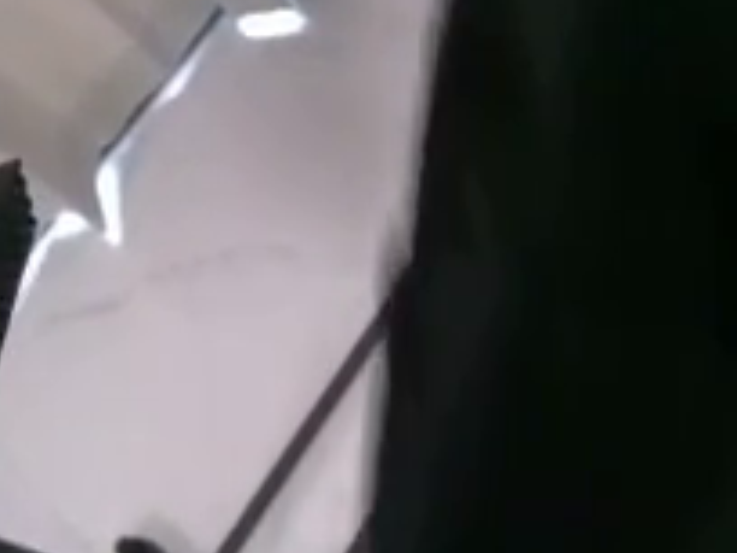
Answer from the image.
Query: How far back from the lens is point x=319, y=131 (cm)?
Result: Maybe 159.6 centimetres.
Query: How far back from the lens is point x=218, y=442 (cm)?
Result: Maybe 143.0 centimetres.
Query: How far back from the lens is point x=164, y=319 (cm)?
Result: Maybe 156.1 centimetres.
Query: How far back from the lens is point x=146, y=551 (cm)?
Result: Maybe 137.9 centimetres.
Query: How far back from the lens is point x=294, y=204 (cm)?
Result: Maybe 155.6 centimetres.
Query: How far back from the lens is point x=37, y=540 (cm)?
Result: Maybe 148.4 centimetres.
